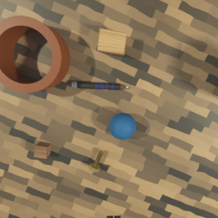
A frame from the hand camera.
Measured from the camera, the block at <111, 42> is 12 in away.
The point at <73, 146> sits 14 in from the camera.
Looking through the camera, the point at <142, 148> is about 14 in away.
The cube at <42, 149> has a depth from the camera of 14 in.
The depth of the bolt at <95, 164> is 14 in.
